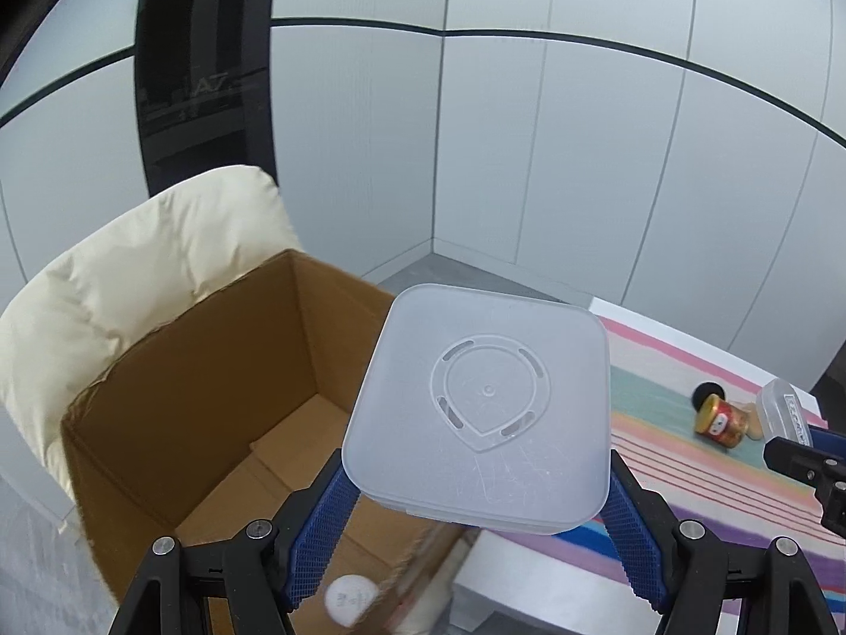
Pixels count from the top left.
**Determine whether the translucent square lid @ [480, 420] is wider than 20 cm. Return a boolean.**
false

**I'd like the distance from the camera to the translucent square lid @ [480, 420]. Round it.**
Around 11 cm.

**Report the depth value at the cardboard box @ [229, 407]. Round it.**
It's 33 cm away.

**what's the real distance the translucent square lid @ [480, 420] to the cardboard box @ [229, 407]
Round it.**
About 35 cm apart.

